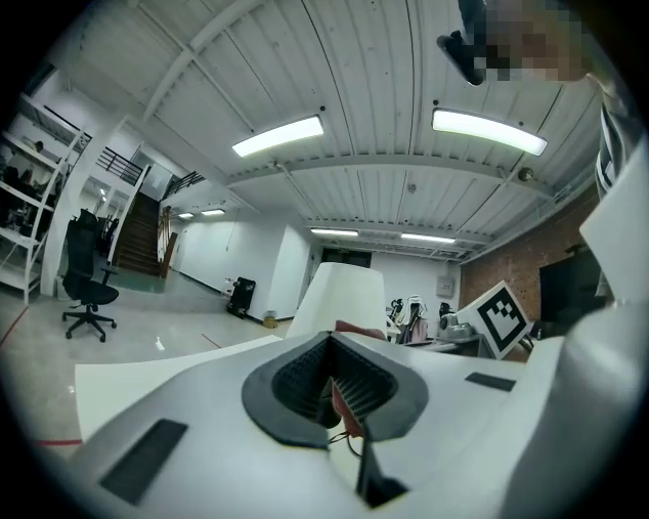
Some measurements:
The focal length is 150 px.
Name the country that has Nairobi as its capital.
Nairobi is the capital of Kenya.
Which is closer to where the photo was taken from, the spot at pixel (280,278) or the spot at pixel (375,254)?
The spot at pixel (280,278).
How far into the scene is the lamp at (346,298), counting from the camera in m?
About 0.26 metres.
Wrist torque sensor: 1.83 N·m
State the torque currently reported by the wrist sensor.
The wrist torque sensor reads 1.83 N·m.
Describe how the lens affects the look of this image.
Wide fisheye distortion with dark corners
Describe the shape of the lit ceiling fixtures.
Long, narrow rectangles
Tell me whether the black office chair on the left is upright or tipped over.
The black office chair is upright.
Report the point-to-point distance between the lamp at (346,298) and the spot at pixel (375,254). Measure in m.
About 4.83 metres.
